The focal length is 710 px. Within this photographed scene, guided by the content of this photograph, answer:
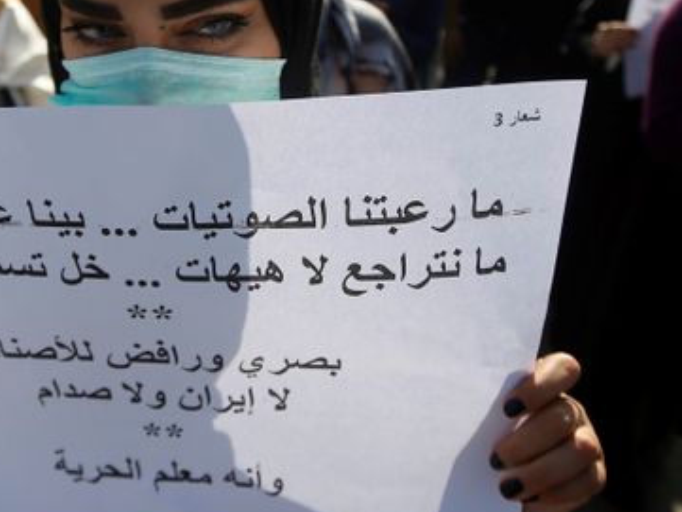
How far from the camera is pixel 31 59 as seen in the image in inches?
92.8

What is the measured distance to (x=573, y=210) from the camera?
3141mm

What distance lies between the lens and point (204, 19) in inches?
33.0

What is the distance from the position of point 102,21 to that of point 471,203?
1.60ft

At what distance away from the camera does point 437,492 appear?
85cm

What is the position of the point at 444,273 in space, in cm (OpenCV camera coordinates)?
(9, 1, 74)

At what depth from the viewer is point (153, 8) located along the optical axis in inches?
31.7

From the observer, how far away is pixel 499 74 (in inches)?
154

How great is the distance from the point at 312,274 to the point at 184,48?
0.34m

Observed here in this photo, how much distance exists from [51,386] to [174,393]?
147mm

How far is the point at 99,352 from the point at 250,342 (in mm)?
177

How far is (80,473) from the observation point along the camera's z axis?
0.85 m

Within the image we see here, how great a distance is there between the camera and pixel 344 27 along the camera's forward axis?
6.54 ft

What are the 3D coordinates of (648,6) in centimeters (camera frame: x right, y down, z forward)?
(98, -83, 252)

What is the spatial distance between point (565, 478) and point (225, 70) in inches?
22.9

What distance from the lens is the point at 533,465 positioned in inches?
31.9

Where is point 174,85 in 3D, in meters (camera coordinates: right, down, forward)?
(-0.20, -0.21, 0.83)
